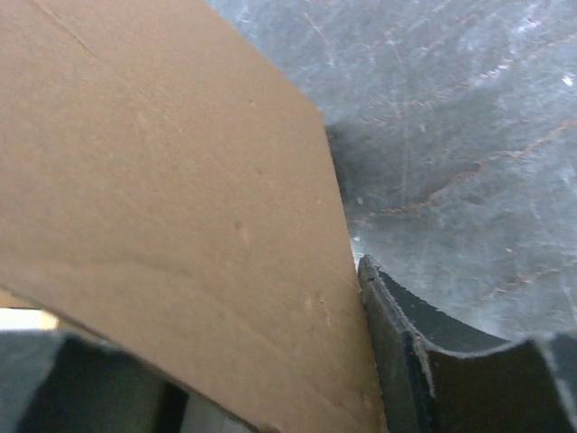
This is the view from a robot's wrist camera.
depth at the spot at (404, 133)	0.226 m
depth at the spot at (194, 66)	0.137 m
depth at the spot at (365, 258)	0.136 m
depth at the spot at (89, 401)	0.037 m
